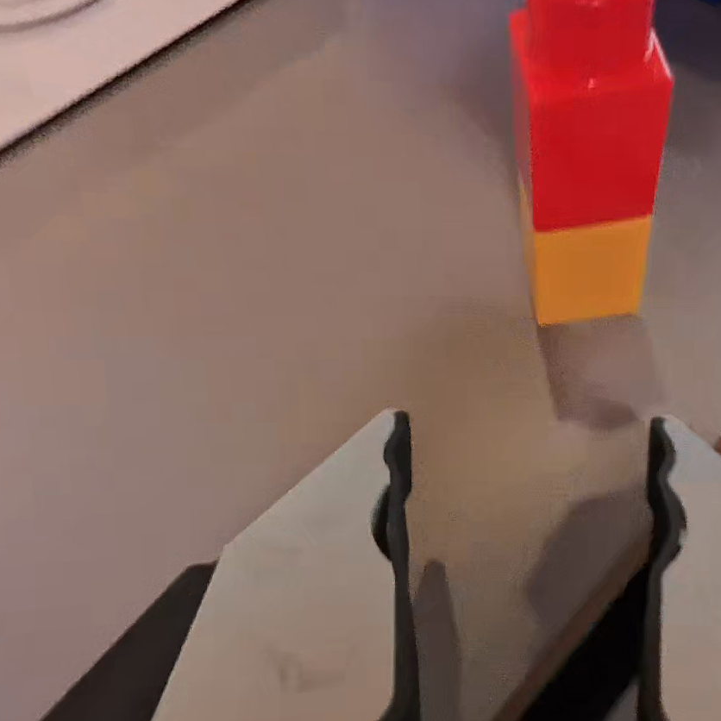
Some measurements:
Prompt: Distance between the surface at (x=84, y=134) and the surface at (x=443, y=427) please
Response: ~18.9 centimetres

Prompt: Is the surface at (x=443, y=427) nearer than 10 centimetres to the camera or not? Reply YES or NO.
Response: NO

Prompt: Of the surface at (x=118, y=419) and the surface at (x=326, y=658), which is a longer way from the camera?
Response: the surface at (x=118, y=419)

Prompt: What is the direct line distance between the surface at (x=118, y=419) and the surface at (x=138, y=717)?
Response: ~16.1 centimetres

Prompt: What's the z-distance of the surface at (x=249, y=295) from the camera?
Response: ~24.5 centimetres

Prompt: Distance from the surface at (x=473, y=480) to the surface at (x=249, y=295)?
Response: ~10.0 centimetres

Prompt: The surface at (x=473, y=480) vs the surface at (x=138, y=717): how much deeper into the scene is the first?
Response: ~11.4 centimetres

